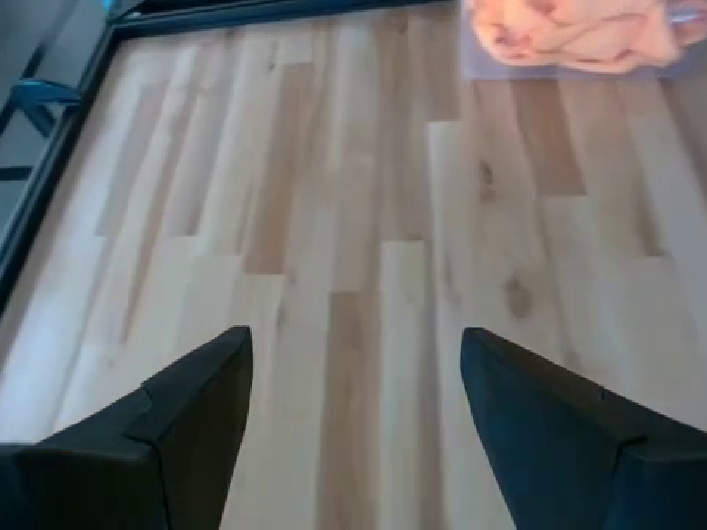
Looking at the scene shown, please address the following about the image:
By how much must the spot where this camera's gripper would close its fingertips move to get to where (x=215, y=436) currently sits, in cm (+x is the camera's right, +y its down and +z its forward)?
(-2.5, 0.8, -3.4)

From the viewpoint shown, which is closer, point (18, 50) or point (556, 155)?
point (556, 155)

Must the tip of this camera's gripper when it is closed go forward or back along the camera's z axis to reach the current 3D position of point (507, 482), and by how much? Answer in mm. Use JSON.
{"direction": "back", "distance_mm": 22}

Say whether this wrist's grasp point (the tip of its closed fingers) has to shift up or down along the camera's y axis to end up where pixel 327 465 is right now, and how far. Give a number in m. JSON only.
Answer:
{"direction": "down", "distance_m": 0.124}

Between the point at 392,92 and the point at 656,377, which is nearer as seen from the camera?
the point at 656,377

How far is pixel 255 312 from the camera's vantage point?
407 mm

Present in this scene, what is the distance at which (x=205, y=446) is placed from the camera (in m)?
0.071

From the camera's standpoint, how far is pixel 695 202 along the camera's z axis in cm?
41.4

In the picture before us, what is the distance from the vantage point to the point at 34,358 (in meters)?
0.407

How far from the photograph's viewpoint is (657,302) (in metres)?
0.374

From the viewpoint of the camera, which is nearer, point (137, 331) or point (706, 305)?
point (706, 305)

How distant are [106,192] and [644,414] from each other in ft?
1.771

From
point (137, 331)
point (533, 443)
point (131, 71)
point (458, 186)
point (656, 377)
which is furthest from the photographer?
point (131, 71)

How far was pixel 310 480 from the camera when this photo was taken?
0.335 metres

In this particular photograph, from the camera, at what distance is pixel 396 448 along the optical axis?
0.341 meters

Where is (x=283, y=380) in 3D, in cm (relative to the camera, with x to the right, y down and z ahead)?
(-5.6, 9.2, 37.4)

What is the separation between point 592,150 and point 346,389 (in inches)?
12.32

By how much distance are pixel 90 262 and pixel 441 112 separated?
0.385 m

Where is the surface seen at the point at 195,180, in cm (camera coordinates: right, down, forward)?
(-16.7, -8.9, 49.2)

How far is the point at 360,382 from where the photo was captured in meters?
0.367

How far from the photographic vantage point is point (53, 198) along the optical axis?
504 mm

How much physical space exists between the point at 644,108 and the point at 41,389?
608mm

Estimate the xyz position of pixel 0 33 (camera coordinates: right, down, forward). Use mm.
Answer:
(-1850, -1218, 2362)

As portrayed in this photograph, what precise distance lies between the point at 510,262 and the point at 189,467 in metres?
0.374

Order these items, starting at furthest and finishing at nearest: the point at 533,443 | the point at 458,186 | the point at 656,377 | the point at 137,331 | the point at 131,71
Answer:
the point at 131,71 > the point at 458,186 > the point at 137,331 > the point at 656,377 > the point at 533,443

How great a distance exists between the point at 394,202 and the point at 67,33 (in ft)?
8.490

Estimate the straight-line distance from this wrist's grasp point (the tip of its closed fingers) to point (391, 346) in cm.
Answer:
27.4
